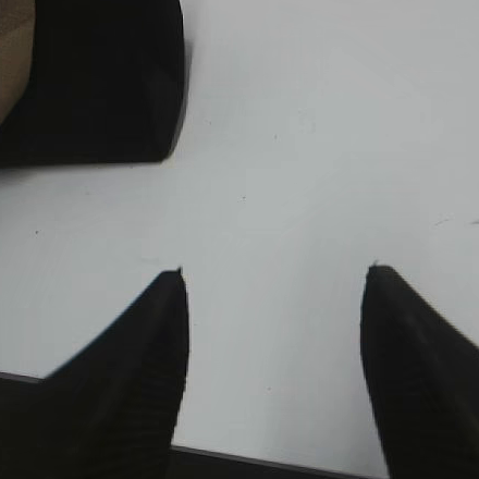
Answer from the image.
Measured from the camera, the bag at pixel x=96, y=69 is 0.36 m away.
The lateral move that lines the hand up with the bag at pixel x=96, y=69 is 0.12 m to the left.
